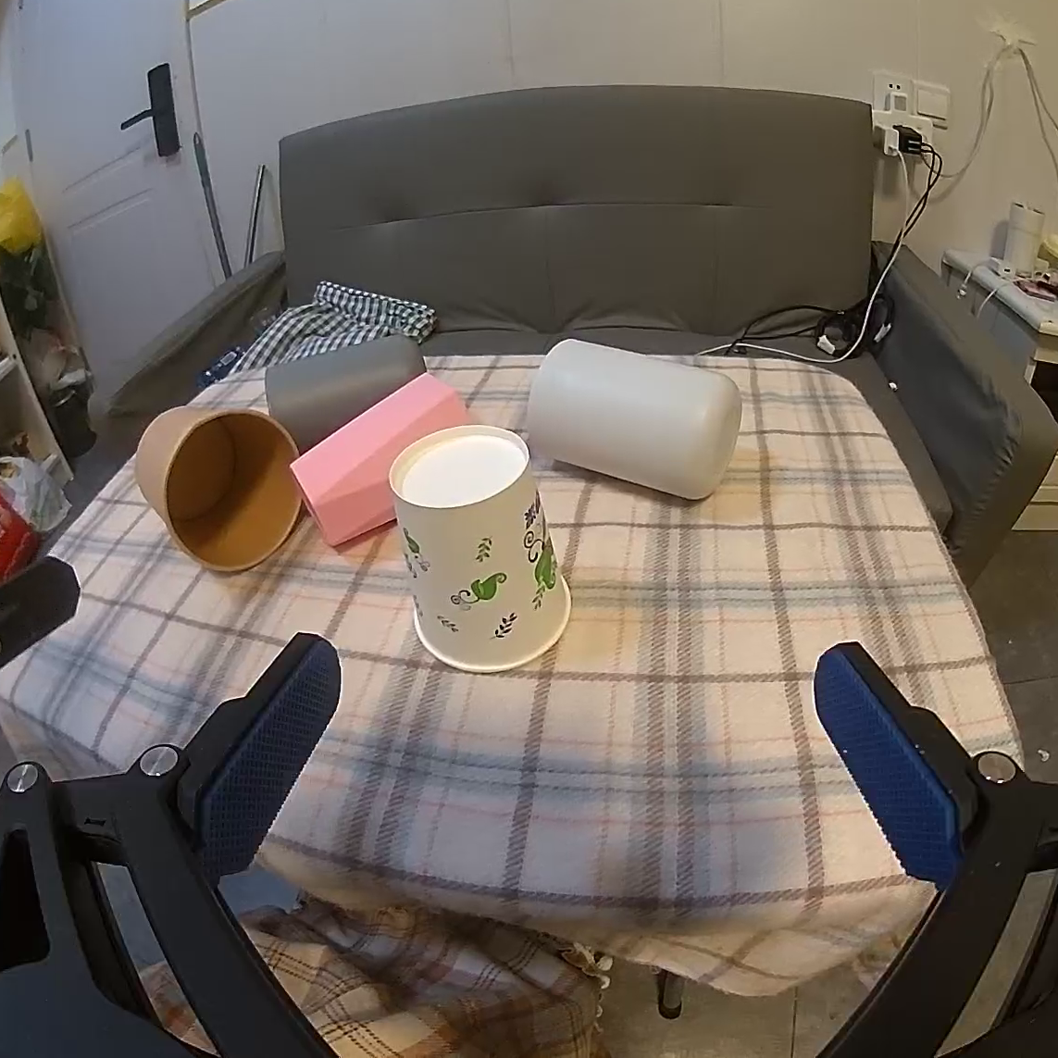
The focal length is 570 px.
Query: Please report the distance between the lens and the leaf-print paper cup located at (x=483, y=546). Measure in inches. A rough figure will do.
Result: 8 inches
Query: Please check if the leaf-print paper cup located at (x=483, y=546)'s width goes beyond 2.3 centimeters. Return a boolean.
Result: true
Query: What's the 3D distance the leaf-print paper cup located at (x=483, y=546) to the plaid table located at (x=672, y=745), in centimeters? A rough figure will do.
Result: 10 centimeters
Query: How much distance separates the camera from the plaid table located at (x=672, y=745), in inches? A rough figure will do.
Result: 8 inches
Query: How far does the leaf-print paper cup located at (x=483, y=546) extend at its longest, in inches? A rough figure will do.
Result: 4 inches
